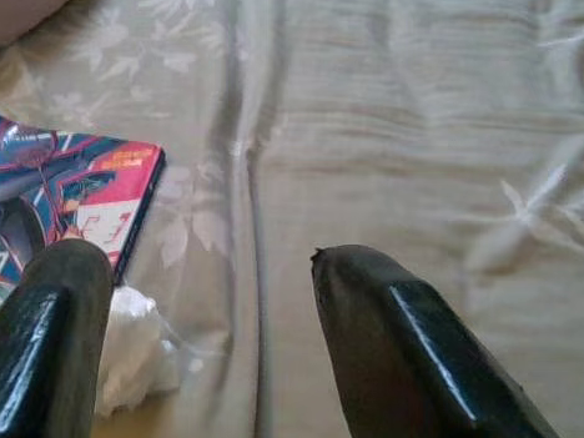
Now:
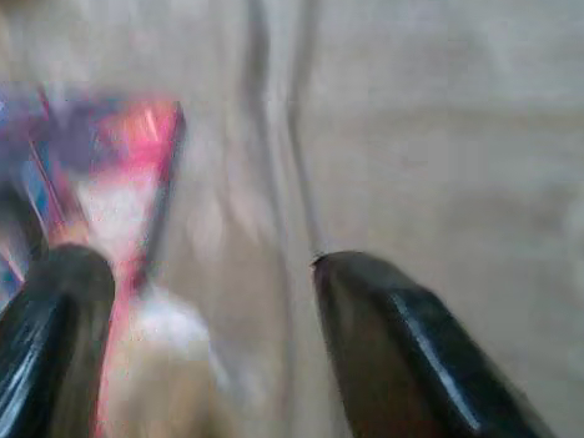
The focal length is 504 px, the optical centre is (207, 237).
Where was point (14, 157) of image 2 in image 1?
[26, 180]
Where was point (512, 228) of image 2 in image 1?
[422, 255]
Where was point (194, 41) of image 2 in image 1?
[180, 99]
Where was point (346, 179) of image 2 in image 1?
[290, 210]
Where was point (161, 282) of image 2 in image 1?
[131, 282]
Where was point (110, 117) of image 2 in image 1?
[105, 152]
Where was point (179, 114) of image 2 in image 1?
[160, 152]
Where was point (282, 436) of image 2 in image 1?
[213, 399]
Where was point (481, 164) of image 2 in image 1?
[403, 204]
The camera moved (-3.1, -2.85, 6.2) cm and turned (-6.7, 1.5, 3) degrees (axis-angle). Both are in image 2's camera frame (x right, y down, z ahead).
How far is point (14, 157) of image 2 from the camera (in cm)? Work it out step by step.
In image 1: (26, 180)
Lens distortion: small
Without the rotation = (26, 180) rotated by (6.7, -1.5, -3) degrees = (3, 129)
Disparity in y = 129 - 157 = -28 px
Pixels from centre = 129 - 237 = -108 px
Depth = (focal length * move down - pixels from centre * move ahead) / disparity = (504 * (-2.85) - (-108) * 6.2) / (-28) = (-1436.4 - (-669.6)) / (-28) = -766.8 / (-28) = 27.4 cm
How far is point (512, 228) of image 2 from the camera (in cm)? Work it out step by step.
In image 1: (422, 255)
Lens distortion: small
Without the rotation = (422, 255) rotated by (6.7, -1.5, -3) degrees = (406, 185)
Disparity in x = 406 - 512 = -106 px
Pixels from centre = 406 - 207 = 199 px
Depth = (focal length * move right - pixels from centre * move ahead) / disparity = (504 * (-3.1) - 199 * 6.2) / (-106) = (-1562.4 - 1233.8) / (-106) = -2796.2 / (-106) = 26.4 cm
